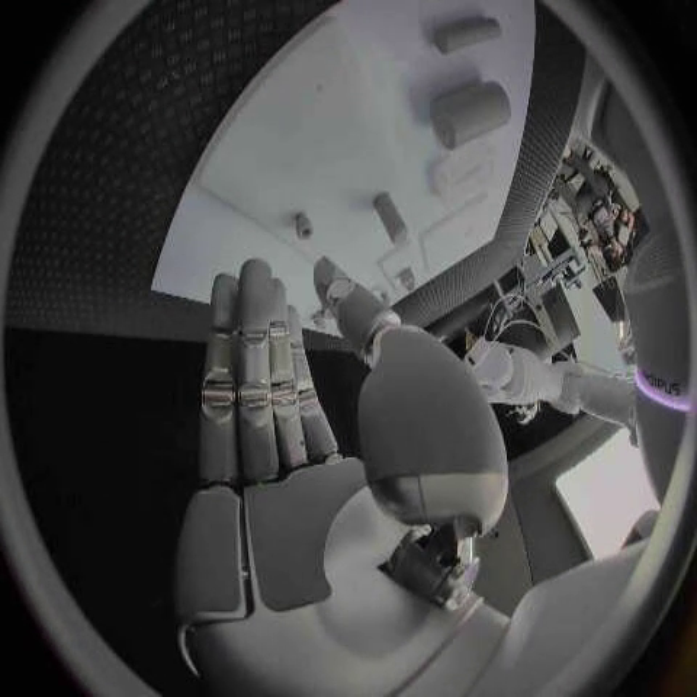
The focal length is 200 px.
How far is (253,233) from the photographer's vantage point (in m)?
0.14

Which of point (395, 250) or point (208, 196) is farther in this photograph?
point (395, 250)

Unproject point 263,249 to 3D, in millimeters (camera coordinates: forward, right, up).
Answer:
(164, -73, 74)

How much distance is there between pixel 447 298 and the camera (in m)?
0.58

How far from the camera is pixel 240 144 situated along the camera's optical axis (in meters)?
0.08

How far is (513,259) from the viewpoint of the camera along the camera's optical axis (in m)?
0.48

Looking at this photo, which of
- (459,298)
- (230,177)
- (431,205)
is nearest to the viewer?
(230,177)

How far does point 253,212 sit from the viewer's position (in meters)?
0.13

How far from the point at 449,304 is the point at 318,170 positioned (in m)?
0.67

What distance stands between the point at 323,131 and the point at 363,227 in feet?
0.32

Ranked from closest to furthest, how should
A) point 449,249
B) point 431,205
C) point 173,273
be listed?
point 173,273, point 431,205, point 449,249

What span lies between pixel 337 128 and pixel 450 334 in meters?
1.59

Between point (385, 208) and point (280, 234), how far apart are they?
0.09 metres

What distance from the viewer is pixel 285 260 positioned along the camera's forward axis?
189mm

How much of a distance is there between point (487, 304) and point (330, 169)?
4.967 ft

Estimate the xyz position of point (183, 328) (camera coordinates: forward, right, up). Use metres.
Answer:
(0.210, -0.213, 0.021)

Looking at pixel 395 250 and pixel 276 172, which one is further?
pixel 395 250

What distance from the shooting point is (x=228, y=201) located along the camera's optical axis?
10.9cm

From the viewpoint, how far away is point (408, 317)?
1.960 ft

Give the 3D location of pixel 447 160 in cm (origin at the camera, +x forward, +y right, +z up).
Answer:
(14.4, 10.5, 15.0)

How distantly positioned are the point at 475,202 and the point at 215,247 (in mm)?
324

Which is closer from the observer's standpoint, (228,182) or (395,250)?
(228,182)

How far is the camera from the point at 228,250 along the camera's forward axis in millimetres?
148
